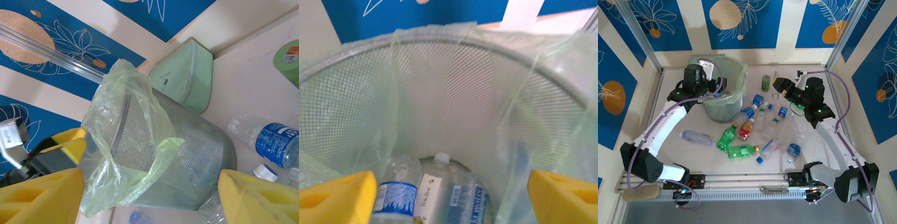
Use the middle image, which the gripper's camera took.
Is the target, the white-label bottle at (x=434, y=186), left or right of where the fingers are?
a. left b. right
a. left
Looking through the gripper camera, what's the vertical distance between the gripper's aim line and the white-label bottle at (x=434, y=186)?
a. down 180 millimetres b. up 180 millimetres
a. down 180 millimetres
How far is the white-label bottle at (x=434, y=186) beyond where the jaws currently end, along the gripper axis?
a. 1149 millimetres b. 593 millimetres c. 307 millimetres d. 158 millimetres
d. 158 millimetres
